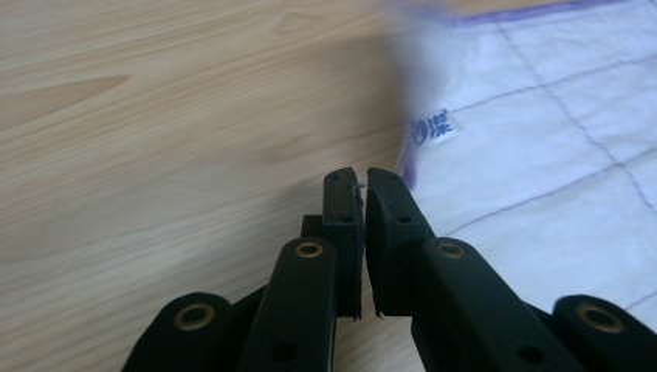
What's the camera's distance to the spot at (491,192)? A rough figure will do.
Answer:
It's 13 centimeters away.
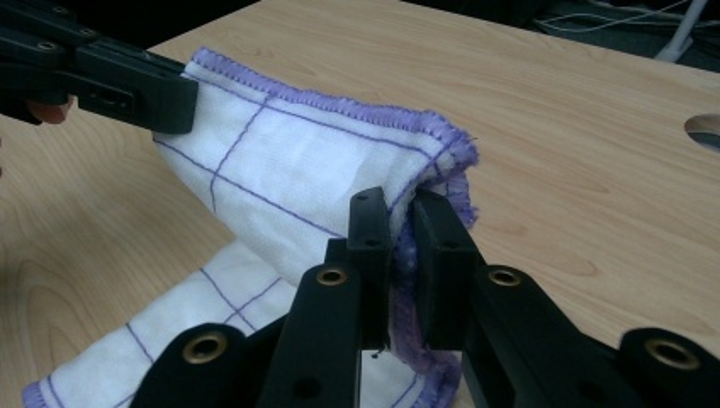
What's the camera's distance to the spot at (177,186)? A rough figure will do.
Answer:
It's 28 centimeters away.
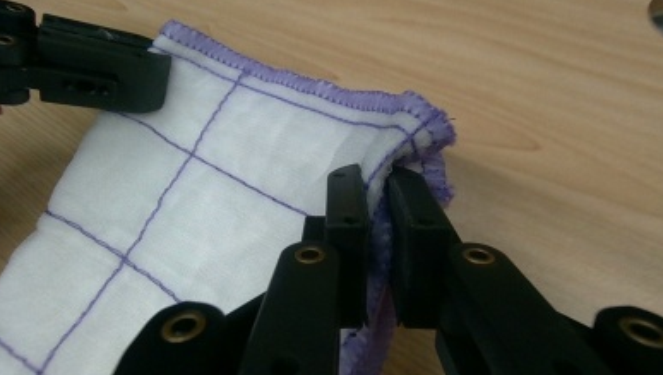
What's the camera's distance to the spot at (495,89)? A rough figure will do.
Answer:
It's 17 centimeters away.
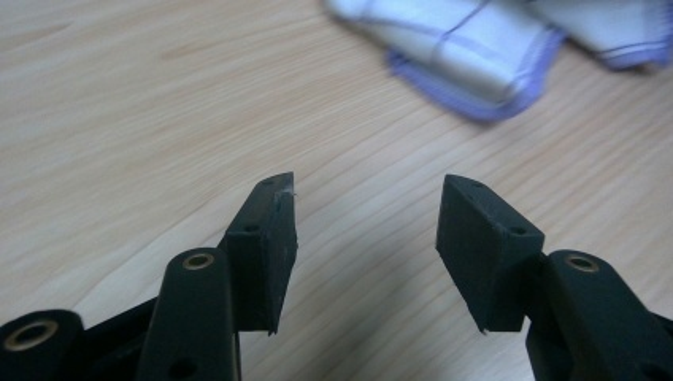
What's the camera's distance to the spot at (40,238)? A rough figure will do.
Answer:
It's 12 centimeters away.
